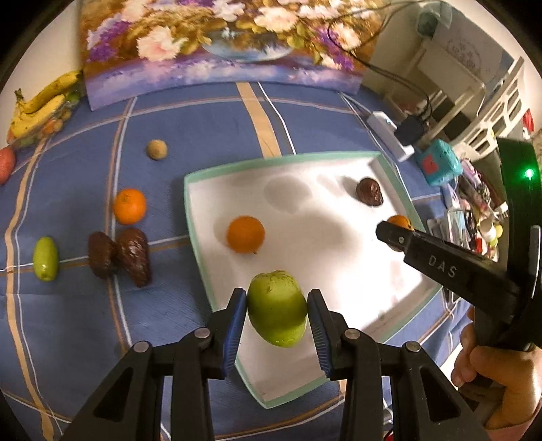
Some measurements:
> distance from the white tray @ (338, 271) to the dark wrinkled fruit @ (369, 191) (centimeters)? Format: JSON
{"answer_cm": 11.3}
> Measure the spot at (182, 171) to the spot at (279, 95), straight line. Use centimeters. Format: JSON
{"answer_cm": 23.7}
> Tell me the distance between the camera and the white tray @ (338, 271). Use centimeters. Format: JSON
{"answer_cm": 22.1}
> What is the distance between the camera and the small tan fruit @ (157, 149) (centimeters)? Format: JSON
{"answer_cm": 20.0}
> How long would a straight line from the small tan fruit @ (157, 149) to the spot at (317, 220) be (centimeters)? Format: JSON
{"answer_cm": 20.9}
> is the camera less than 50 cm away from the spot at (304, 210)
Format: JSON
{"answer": true}
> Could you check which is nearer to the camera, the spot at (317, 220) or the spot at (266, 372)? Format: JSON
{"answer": "spot at (266, 372)"}
